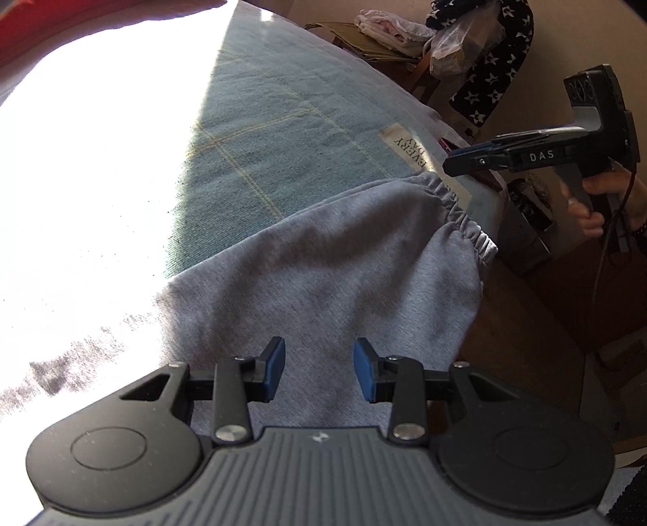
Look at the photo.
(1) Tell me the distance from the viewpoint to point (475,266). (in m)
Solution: About 0.287 m from the camera.
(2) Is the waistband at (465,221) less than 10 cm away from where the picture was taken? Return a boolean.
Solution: false
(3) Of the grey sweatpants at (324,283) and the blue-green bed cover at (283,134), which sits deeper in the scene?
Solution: The blue-green bed cover is the farther one.
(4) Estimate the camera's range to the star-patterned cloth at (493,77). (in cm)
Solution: The star-patterned cloth at (493,77) sits about 74.5 cm away.
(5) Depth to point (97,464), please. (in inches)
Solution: The depth is 1.6 in.
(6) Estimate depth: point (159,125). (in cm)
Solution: That's 24.3 cm.
